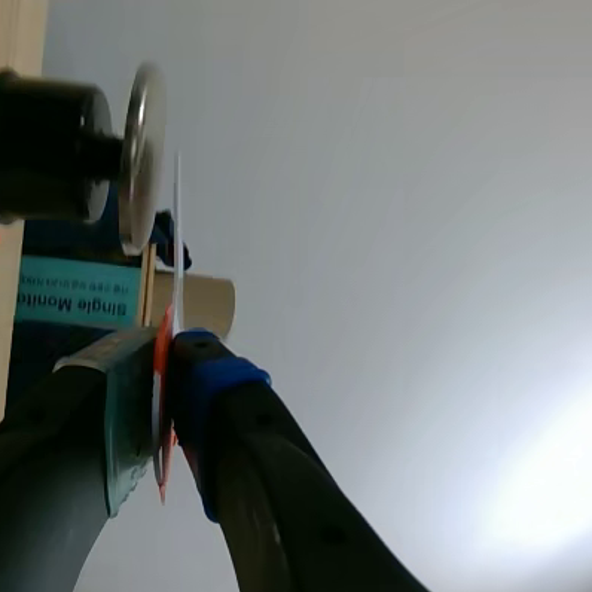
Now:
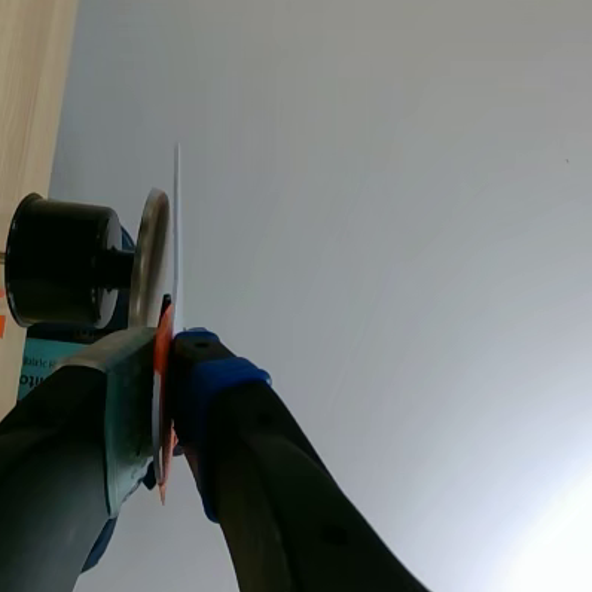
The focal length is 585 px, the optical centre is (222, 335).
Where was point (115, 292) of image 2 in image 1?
[105, 185]
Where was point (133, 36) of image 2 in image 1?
out of view
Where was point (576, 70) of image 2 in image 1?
out of view
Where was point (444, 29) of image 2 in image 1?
out of view
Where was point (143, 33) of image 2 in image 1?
out of view
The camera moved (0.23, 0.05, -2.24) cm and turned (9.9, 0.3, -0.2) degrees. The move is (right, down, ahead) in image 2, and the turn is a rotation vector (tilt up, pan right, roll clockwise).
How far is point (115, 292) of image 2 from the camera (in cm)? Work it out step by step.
Same point in image 1: (105, 185)
Lens distortion: small
With the camera's turn undone = (105, 185) rotated by (-9.9, -0.3, 0.2) degrees = (106, 289)
Parallax in x = 106 - 115 = -9 px, too small to triangulate
Depth by eye ≈ 17.8 cm
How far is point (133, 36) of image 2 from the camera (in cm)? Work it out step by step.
Same point in image 1: out of view, so can't triangulate
Depth by eye ≈ 81.8 cm
